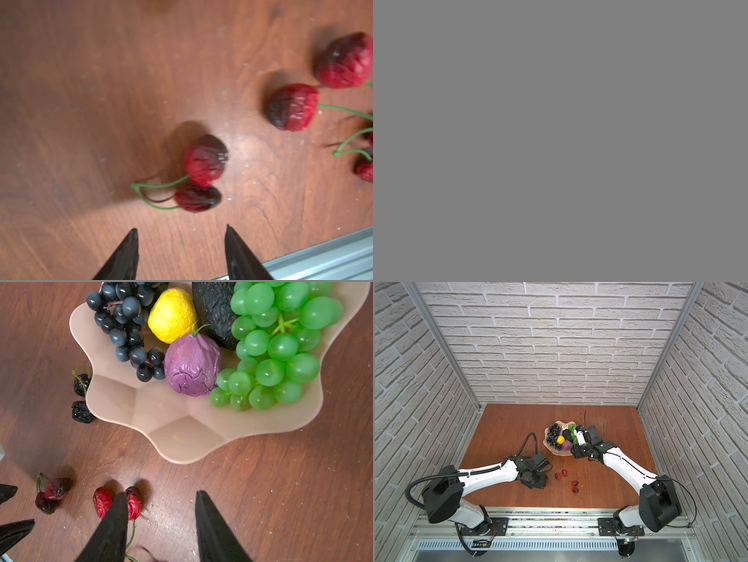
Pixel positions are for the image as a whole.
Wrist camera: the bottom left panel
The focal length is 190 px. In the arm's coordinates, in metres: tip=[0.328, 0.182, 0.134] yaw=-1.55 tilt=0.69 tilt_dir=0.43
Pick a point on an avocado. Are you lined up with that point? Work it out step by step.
Avocado: pixel (215, 291)
Going straight down, the gripper lands at: (195, 459)
Offset right in the image ≈ 0.031 m
Offset up in the image ≈ 0.146 m
Image right, in the arm's axes = (cos(yaw), sin(yaw)) = (cos(-1.55), sin(-1.55)) = (0.021, -1.000)
Image up, in the arm's axes = (-sin(yaw), cos(yaw)) = (1.000, 0.021)
Move = offset right · image right + offset up · image up = 0.031 · (0.021, -1.000) + 0.146 · (1.000, 0.021) = (0.147, -0.028) m
Target = tip + move = (0.328, 0.182) + (0.147, -0.028) = (0.475, 0.154) m
Distance to move = √(0.147² + (-0.028)²) = 0.150 m
Lined up (within 0.02 m)? 0.150 ≥ 0.02, so no
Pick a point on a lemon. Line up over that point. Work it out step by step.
Lemon: pixel (172, 315)
Going straight down, the gripper lands at: (195, 459)
Offset right in the image ≈ -0.012 m
Offset up in the image ≈ 0.136 m
Image right, in the arm's axes = (cos(yaw), sin(yaw)) = (cos(-1.55), sin(-1.55)) = (0.021, -1.000)
Image up, in the arm's axes = (-sin(yaw), cos(yaw)) = (1.000, 0.021)
Move = offset right · image right + offset up · image up = -0.012 · (0.021, -1.000) + 0.136 · (1.000, 0.021) = (0.136, 0.015) m
Target = tip + move = (0.328, 0.182) + (0.136, 0.015) = (0.464, 0.197) m
Distance to move = √(0.136² + 0.015²) = 0.137 m
Lined up before the move (within 0.02 m)? 0.137 ≥ 0.02, so no
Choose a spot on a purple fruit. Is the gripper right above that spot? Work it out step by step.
Purple fruit: pixel (192, 365)
Going straight down, the gripper lands at: (195, 459)
Offset right in the image ≈ 0.008 m
Offset up in the image ≈ 0.085 m
Image right, in the arm's axes = (cos(yaw), sin(yaw)) = (cos(-1.55), sin(-1.55)) = (0.021, -1.000)
Image up, in the arm's axes = (-sin(yaw), cos(yaw)) = (1.000, 0.021)
Move = offset right · image right + offset up · image up = 0.008 · (0.021, -1.000) + 0.085 · (1.000, 0.021) = (0.085, -0.006) m
Target = tip + move = (0.328, 0.182) + (0.085, -0.006) = (0.413, 0.176) m
Distance to move = √(0.085² + (-0.006)²) = 0.085 m
Lined up (within 0.02 m)? 0.085 ≥ 0.02, so no
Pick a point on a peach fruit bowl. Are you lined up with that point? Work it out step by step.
Peach fruit bowl: pixel (166, 416)
Going straight down, the gripper lands at: (195, 459)
Offset right in the image ≈ -0.024 m
Offset up in the image ≈ 0.045 m
Image right, in the arm's axes = (cos(yaw), sin(yaw)) = (cos(-1.55), sin(-1.55)) = (0.021, -1.000)
Image up, in the arm's axes = (-sin(yaw), cos(yaw)) = (1.000, 0.021)
Move = offset right · image right + offset up · image up = -0.024 · (0.021, -1.000) + 0.045 · (1.000, 0.021) = (0.044, 0.025) m
Target = tip + move = (0.328, 0.182) + (0.044, 0.025) = (0.372, 0.207) m
Distance to move = √(0.044² + 0.025²) = 0.051 m
Lined up (within 0.02 m)? 0.051 ≥ 0.02, so no
